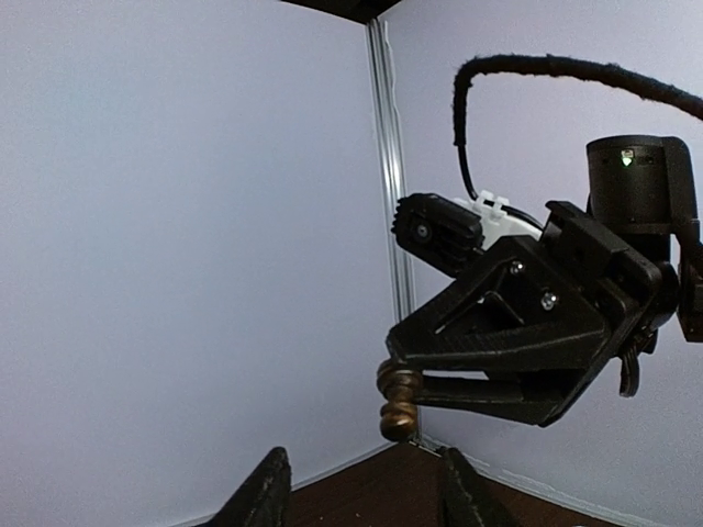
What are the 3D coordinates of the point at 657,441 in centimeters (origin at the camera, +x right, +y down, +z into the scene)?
(42.5, 24.1, 37.6)

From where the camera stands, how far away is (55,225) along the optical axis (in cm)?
40.7

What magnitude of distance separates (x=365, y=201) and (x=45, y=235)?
0.582m

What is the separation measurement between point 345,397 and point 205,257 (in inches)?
14.76

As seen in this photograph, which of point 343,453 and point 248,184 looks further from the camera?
point 343,453

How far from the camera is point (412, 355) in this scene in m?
0.120

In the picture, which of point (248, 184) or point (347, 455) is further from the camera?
point (347, 455)

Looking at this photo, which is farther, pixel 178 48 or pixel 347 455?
pixel 347 455

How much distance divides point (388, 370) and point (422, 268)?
0.638 m

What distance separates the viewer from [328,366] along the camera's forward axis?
0.681 m

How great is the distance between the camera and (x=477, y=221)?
198mm

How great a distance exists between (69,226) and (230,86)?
1.170ft

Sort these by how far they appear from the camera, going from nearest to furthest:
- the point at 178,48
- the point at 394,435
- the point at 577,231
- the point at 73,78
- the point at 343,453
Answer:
the point at 394,435, the point at 577,231, the point at 73,78, the point at 178,48, the point at 343,453

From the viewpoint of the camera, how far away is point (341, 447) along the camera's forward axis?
27.15 inches

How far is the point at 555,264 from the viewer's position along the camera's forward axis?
14.5 cm

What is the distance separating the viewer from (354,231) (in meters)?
0.721

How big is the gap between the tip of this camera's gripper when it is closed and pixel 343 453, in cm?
67.5

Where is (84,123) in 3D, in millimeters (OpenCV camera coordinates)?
(-423, -230, 423)

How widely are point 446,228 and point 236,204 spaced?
0.462m

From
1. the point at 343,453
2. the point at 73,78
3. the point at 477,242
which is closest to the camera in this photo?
the point at 477,242

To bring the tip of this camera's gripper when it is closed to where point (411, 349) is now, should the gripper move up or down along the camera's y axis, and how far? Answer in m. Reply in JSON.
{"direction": "up", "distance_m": 0.028}

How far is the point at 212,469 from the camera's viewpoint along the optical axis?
53.4 centimetres

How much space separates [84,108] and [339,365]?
640 millimetres

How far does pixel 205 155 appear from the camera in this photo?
1.797 feet

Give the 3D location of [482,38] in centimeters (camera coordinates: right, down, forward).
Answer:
(21.8, -42.3, 55.0)

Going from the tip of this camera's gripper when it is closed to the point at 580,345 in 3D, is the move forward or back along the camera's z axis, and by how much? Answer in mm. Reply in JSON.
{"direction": "forward", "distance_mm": 23}

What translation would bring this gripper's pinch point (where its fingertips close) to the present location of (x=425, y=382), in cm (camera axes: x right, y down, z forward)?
(2.3, -1.3, 3.8)
